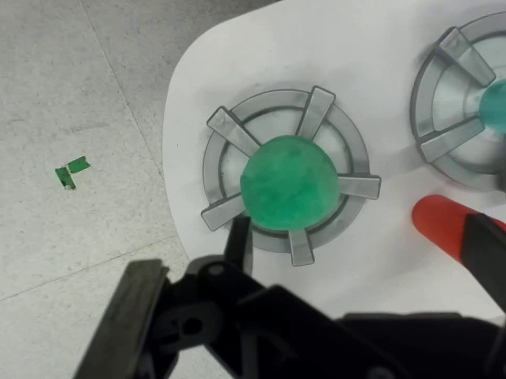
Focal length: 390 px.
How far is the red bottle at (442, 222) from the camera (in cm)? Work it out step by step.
Physical size ≈ 3.3 cm
Opposite edges: (433, 242), (452, 201)
Size in the image = √((452 - 433)² + (242 - 201)²) = 45 px
Depth = focal length · physical size / size in the image = 390 · 3.3 / 45 = 28.6 cm
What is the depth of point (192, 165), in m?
0.32
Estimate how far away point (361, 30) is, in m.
0.29
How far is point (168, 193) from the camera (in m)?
0.32
